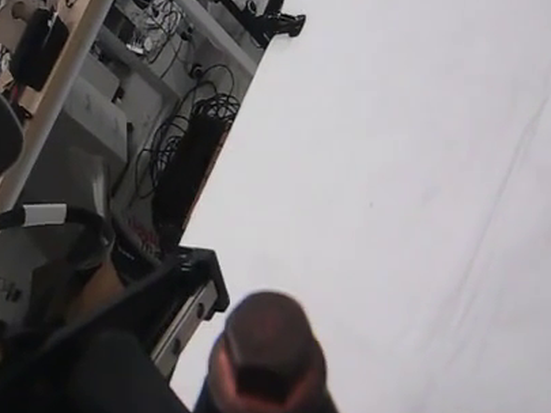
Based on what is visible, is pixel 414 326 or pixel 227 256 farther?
pixel 227 256

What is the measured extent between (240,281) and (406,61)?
8.50 inches

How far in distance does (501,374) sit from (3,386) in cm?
25.7

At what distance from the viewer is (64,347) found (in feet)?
0.554

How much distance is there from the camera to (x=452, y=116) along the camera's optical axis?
447 millimetres

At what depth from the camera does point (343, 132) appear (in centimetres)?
53.0

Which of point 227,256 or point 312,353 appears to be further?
point 227,256

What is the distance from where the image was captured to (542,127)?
0.388m

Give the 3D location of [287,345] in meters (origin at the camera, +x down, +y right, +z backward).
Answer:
(0.019, 0.002, -0.090)

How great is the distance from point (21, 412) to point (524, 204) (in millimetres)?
294

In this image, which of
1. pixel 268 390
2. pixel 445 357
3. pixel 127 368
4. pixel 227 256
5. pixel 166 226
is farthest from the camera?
pixel 166 226

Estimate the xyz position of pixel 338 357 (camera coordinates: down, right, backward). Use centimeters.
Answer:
(9.8, 4.0, -43.1)

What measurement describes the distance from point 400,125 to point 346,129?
57 millimetres

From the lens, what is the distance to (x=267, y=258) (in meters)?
0.532

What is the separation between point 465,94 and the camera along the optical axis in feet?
1.463

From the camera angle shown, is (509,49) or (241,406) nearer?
(241,406)

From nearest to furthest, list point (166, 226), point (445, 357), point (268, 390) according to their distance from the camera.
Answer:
1. point (268, 390)
2. point (445, 357)
3. point (166, 226)

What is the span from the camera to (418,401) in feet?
1.219

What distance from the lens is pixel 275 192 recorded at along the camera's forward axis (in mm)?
566

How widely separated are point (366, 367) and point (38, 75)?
1207 mm

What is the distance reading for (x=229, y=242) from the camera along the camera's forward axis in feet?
1.911

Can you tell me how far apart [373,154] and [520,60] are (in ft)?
0.387

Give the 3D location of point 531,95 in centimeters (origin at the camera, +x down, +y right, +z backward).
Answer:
(-6.6, 15.3, -40.4)
